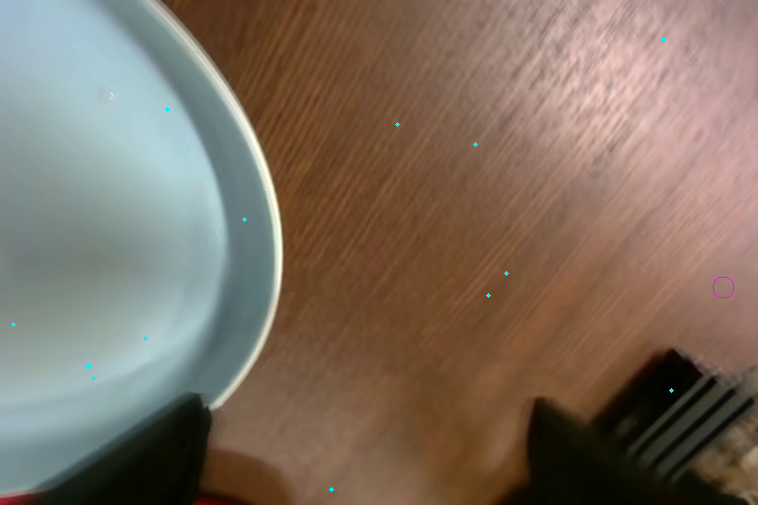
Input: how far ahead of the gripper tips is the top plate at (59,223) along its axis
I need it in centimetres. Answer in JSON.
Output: {"result_cm": 6.5}
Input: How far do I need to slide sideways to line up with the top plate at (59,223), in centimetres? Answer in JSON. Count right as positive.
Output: {"right_cm": -10.0}
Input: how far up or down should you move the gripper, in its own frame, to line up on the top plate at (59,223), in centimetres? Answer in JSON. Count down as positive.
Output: {"down_cm": -1.8}
